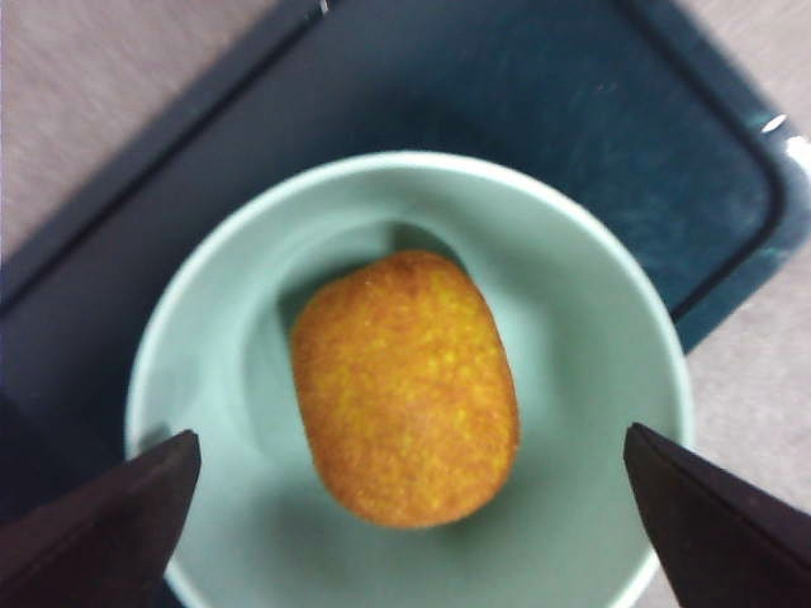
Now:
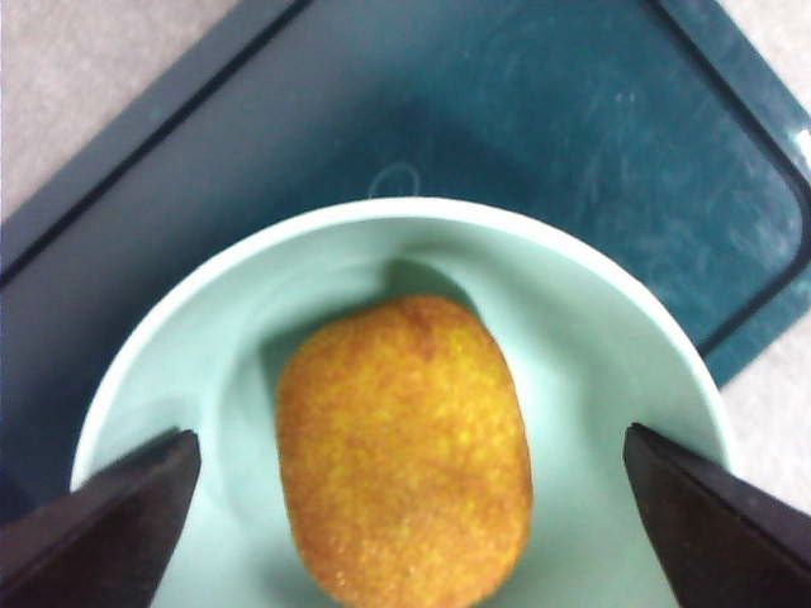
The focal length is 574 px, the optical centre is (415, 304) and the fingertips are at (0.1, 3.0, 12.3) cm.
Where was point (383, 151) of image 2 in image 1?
[392, 140]
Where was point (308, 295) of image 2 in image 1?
[317, 256]
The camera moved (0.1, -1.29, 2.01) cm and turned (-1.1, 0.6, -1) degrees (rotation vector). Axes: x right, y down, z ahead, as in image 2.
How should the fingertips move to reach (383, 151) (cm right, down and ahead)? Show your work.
In image 1: (392, 140)
Lens distortion: small
Corrected for the turn = (392, 140) rotated by (1.1, -0.6, 1) degrees = (389, 128)
Parallax in y = 128 − 151 = -23 px
Pixels from centre = 128 − 304 = -176 px
Depth = (focal length × move down − pixels from centre × move ahead) ÷ parallax = (574 × (-1.29) − (-176) × 2.01) ÷ (-23) = (-740.46 − (-353.76)) ÷ (-23) = -386.7 ÷ (-23) = 16.8 cm
Right of the camera = (x − centre x) × depth ÷ focal length = (383 − 415) × 16.8 ÷ 574 = -0.9 cm
Down from the camera = (y − centre y) × depth ÷ focal length = (151 − 304) × 16.8 ÷ 574 = -4.5 cm
Offset = (right, down, depth) − fingertips = (-0.9, -4.5, 16.8) − (0.1, 3.0, 12.3) = (-1.0, -7.5, 4.5) cm
Between the fingers? no
